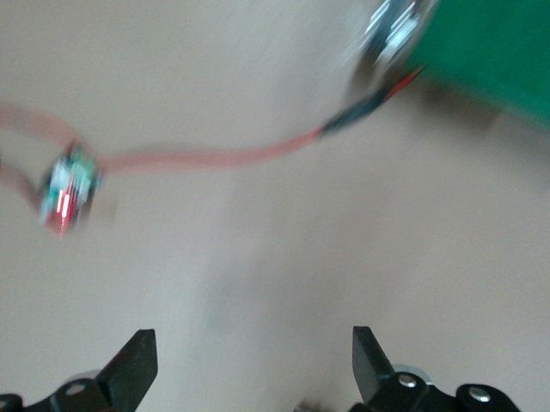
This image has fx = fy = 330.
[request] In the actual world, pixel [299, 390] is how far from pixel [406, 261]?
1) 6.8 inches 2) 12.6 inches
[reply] 1
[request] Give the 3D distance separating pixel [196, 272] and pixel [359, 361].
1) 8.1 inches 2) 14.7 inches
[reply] 1
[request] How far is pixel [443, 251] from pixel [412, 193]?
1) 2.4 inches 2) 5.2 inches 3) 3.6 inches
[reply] 1
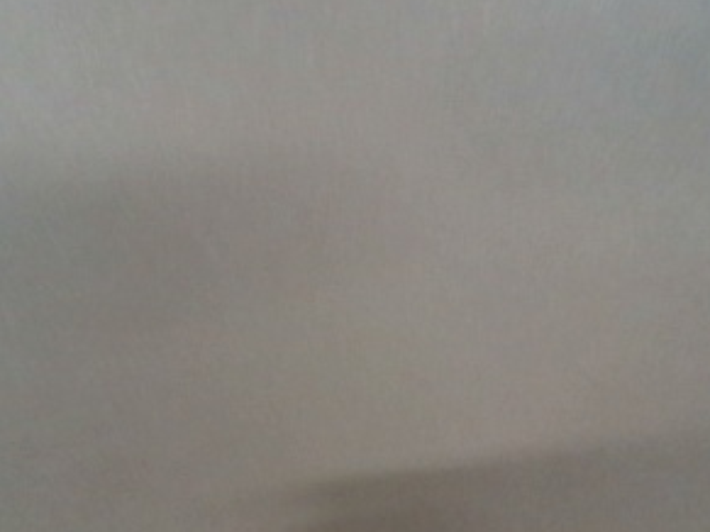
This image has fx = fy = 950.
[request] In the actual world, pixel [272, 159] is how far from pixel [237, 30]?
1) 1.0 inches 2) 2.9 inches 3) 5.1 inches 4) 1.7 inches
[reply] 1
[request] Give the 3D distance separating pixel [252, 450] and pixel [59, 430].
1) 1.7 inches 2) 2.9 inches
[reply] 1
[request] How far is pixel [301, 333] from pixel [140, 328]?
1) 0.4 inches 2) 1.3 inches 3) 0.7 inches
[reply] 2
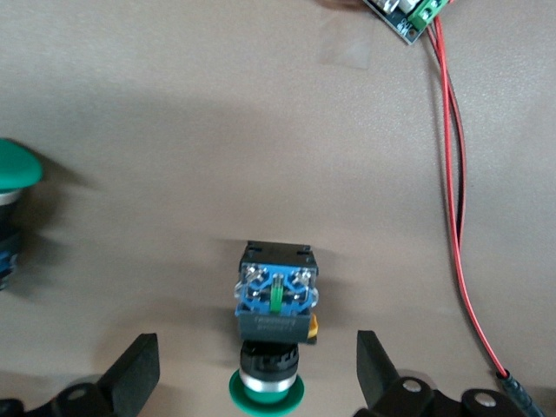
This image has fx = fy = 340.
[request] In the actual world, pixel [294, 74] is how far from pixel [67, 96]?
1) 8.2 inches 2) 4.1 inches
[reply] 2
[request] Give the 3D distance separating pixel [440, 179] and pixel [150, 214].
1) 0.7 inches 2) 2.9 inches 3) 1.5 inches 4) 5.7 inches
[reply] 4
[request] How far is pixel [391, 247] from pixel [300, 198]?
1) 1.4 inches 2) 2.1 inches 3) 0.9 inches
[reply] 2
